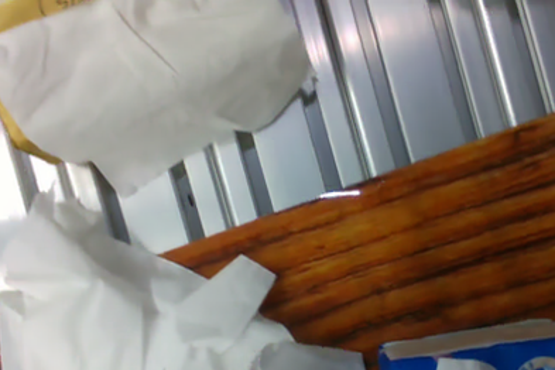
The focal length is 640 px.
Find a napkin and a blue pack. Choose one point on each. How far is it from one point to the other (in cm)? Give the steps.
Napkin: pixel (139, 341), depth ≈ 32.9 cm
Blue pack: pixel (534, 350), depth ≈ 29.7 cm
Offset in the image plane ≈ 19.3 cm
Depth offset = 32.9 - 29.7 = 3.2 cm
Distance = sqrt(offset in the image plane^2 + depth offset^2) = sqrt(19.3^2 + 3.2^2) = 19.6 cm
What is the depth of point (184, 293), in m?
0.337
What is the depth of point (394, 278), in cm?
34.4
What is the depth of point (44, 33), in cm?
28.5
